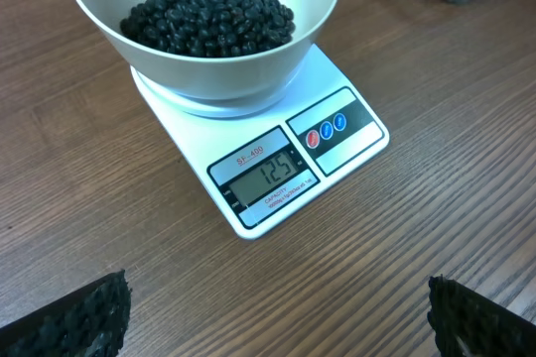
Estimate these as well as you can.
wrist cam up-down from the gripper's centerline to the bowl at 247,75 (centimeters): up 4.4
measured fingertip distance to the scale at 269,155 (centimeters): 16.0
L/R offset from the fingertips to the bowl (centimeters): left 2.2
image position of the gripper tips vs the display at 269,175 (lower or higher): lower
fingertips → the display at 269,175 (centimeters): 15.1
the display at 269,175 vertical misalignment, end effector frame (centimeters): down 3.1
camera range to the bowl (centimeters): 18.9
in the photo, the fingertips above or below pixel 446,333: above
